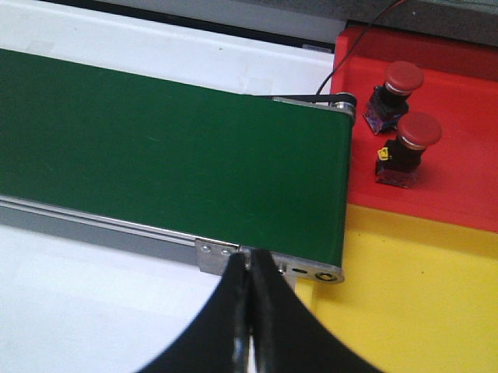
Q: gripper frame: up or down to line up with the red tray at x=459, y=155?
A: It's down in the gripper's frame.
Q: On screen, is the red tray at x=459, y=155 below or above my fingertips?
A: The red tray at x=459, y=155 appears above the fingertips in the shot.
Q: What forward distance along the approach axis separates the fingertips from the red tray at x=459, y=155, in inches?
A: 12.1 in or so.
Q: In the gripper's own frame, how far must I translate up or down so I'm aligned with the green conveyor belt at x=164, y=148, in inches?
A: Move the gripper 0.8 in down.
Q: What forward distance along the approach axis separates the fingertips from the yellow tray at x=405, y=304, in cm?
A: Approx. 17.8 cm.
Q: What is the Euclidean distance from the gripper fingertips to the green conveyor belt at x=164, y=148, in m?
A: Distance is 0.231 m.
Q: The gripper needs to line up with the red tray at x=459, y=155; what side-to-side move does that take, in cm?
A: I'd say 22.8 cm to the right.
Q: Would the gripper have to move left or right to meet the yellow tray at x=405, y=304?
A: Right for the yellow tray at x=405, y=304.
